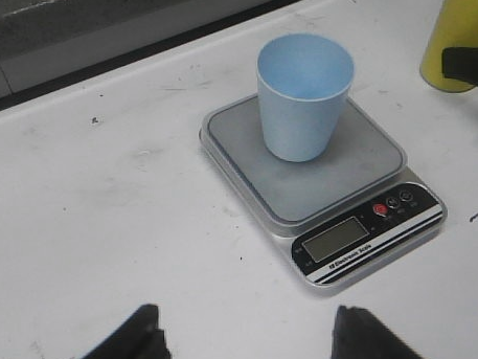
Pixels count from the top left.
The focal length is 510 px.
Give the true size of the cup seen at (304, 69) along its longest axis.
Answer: 3.9 in
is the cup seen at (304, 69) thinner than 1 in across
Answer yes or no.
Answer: no
